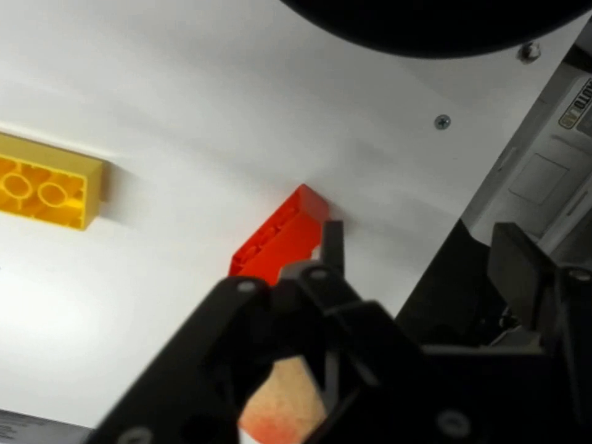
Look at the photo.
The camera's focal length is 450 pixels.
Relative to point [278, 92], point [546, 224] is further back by 69.5 centimeters.
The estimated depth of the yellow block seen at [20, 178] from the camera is 23.2 centimeters.
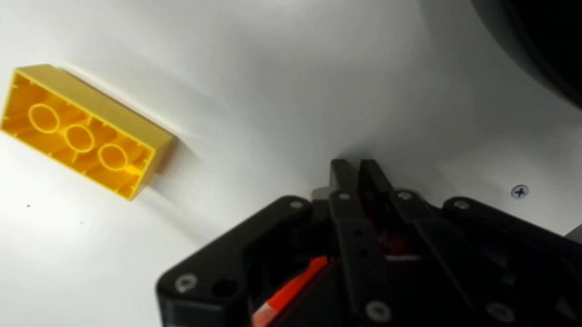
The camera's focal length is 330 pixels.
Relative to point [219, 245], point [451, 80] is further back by 5.1 centimeters.
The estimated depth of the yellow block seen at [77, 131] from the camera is 14.8 centimeters.
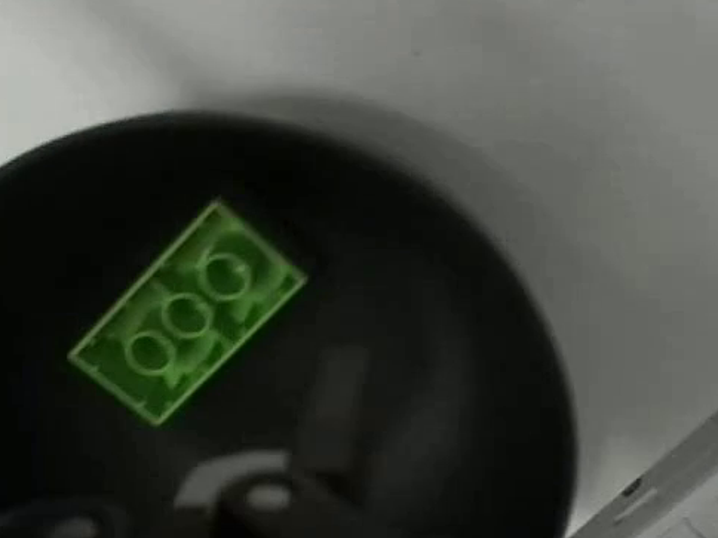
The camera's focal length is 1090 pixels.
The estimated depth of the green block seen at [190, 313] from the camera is 29.9 centimeters.
